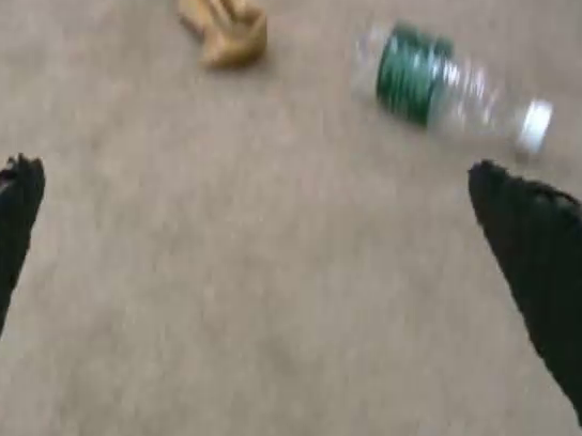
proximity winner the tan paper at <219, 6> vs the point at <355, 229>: The point at <355, 229>.
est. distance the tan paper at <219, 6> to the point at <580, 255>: 20.9 in.
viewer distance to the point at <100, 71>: 22.9 in.
